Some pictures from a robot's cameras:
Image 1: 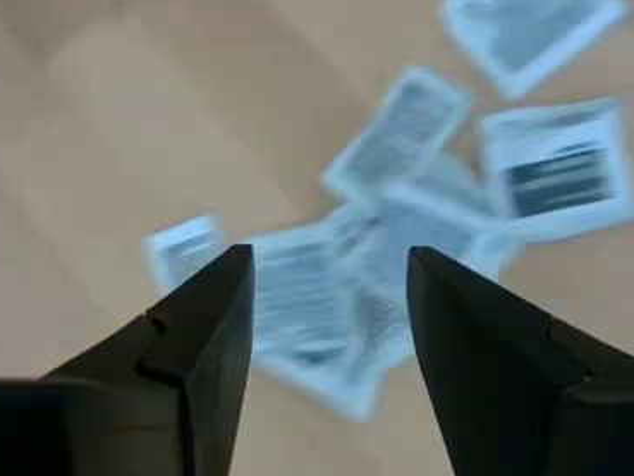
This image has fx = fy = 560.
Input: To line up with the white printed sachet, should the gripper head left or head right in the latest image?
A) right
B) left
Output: A
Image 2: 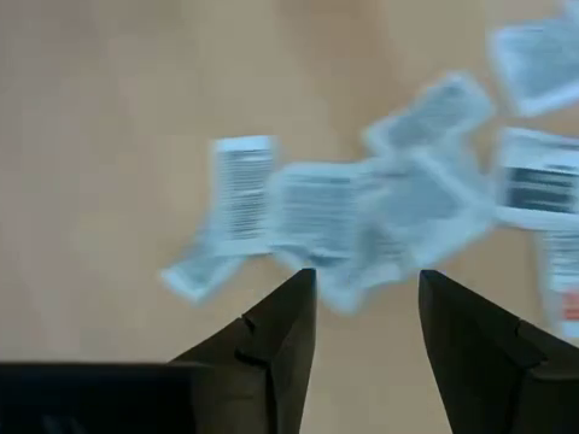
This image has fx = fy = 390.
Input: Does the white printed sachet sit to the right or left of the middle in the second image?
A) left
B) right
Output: B
